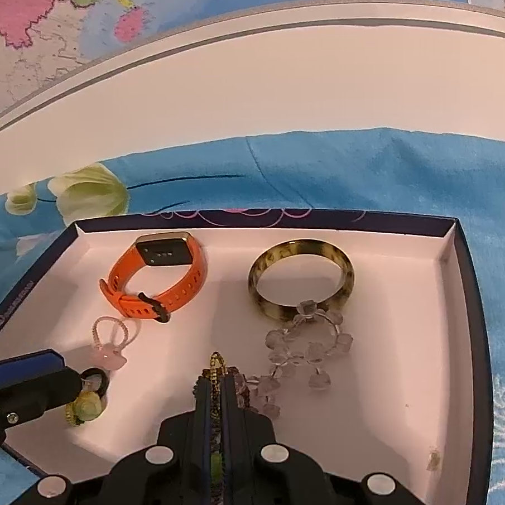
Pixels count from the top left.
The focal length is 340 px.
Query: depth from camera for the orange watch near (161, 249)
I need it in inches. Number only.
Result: 9.1
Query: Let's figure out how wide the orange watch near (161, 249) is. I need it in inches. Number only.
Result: 2.6
